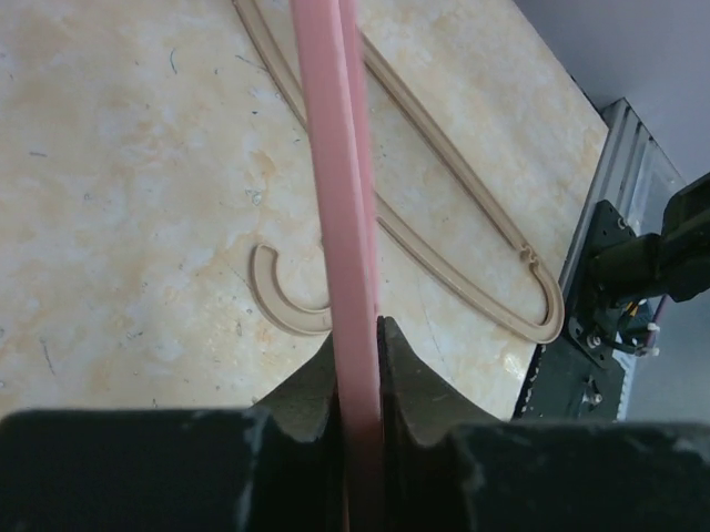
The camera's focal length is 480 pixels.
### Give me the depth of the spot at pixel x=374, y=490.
around 85 millimeters

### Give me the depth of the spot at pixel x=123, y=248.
around 262 millimeters

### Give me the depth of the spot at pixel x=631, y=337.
around 500 millimeters

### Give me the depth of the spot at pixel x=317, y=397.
around 85 millimeters

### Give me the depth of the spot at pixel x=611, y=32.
around 615 millimeters

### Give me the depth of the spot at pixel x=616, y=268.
around 463 millimeters

